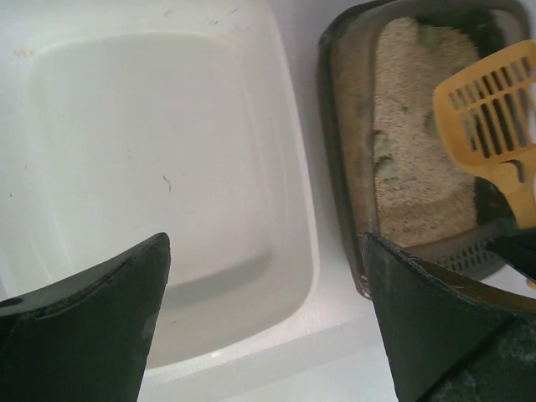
The lateral move that lines the hand up with the yellow slotted scoop is 225 millimeters to the right.
From the hand's current position, the litter box located at (494, 24) is to the right.
Measured along the approach axis, the fingertips are short of the yellow slotted scoop by 206 millimeters.
